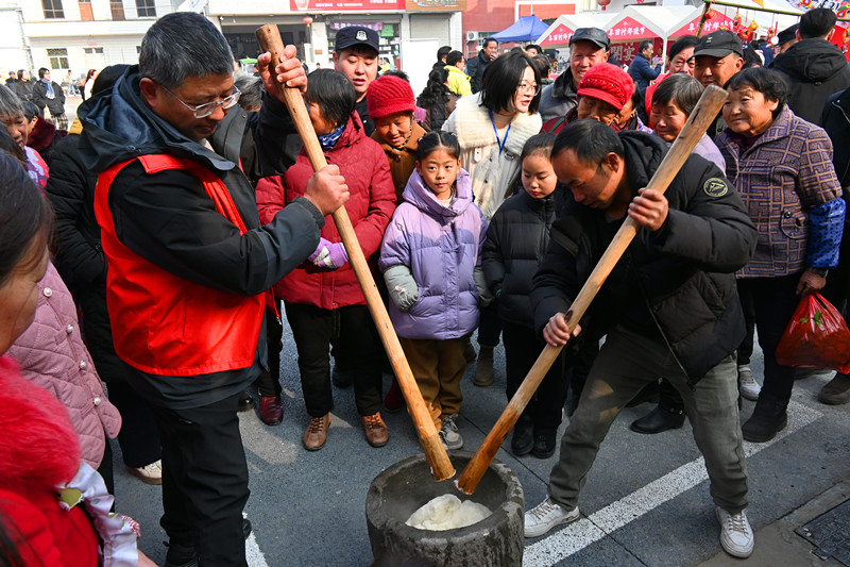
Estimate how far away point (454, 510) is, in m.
2.303
